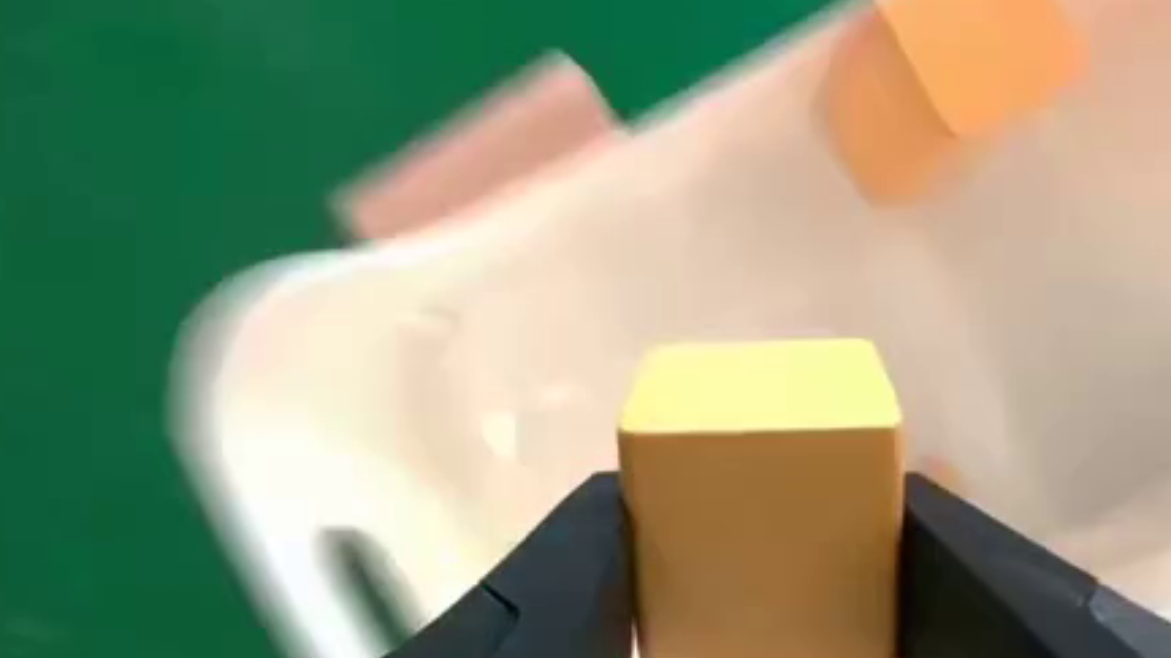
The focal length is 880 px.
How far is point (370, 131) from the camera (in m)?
0.22
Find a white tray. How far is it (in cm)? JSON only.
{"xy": [1134, 407], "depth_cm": 22.5}
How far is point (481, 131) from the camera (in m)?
0.21
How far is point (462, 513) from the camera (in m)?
0.22
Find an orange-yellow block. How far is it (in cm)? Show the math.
Location: (763, 502)
Edges: (627, 506), (904, 506)
Apparent span = 904 - 627 = 277 px
Real span ≈ 2.8 cm
Depth = focal length * real span / apparent span = 880 * 2.8 / 277 = 8.9 cm
